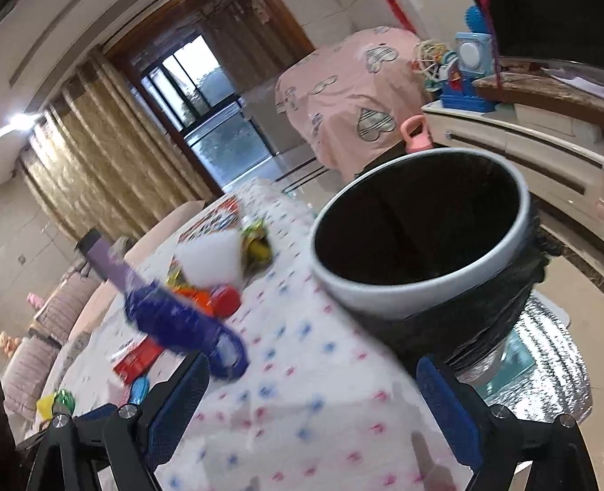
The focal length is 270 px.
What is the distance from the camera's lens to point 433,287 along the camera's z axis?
0.140m

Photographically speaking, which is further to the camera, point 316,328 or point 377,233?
point 377,233

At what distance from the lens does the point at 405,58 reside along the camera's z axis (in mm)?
1091

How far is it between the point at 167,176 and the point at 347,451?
245.6cm

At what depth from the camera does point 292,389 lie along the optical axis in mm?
172

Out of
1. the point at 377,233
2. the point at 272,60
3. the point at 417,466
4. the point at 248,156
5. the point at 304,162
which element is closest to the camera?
the point at 417,466

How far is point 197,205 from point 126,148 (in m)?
0.901

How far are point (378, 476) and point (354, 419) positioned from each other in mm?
39

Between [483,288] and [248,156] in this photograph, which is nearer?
[483,288]

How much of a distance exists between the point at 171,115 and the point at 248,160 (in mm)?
1355

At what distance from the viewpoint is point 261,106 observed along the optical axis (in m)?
3.267

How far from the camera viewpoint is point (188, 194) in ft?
7.353

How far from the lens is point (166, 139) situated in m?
2.024

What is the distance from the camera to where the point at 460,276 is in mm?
133

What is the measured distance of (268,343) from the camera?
224 mm

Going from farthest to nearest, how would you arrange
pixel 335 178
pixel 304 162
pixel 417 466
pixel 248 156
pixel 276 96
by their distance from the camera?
1. pixel 248 156
2. pixel 304 162
3. pixel 276 96
4. pixel 335 178
5. pixel 417 466

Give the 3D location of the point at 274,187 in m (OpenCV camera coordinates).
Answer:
(-0.069, -0.148, 0.689)

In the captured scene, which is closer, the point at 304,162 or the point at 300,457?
the point at 300,457

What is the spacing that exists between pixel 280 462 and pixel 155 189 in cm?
251.9

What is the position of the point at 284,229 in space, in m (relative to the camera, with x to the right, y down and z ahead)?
(-0.024, -0.022, 0.376)

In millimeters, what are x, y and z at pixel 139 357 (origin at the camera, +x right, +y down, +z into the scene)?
(-209, 135, 283)

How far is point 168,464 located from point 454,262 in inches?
15.27

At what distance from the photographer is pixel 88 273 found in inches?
83.93
